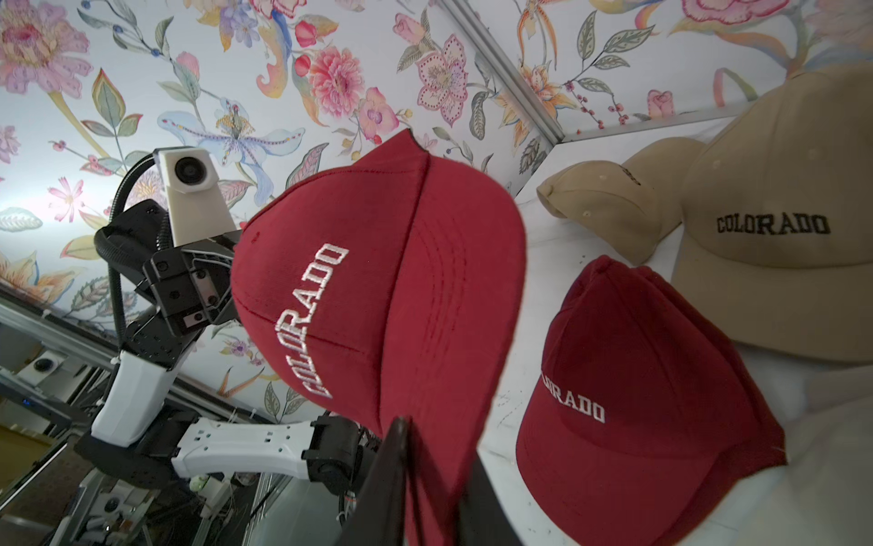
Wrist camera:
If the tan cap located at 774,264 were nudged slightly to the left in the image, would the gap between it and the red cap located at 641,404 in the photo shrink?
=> Yes
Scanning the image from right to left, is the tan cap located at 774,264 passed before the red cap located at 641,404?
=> Yes
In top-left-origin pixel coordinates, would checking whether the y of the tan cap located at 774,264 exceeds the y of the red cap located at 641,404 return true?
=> No
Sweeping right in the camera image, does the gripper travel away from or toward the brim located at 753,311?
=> Toward
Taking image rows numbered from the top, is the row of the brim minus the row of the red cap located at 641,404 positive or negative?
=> Negative
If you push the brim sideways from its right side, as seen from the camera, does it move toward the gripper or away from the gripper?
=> Toward the gripper
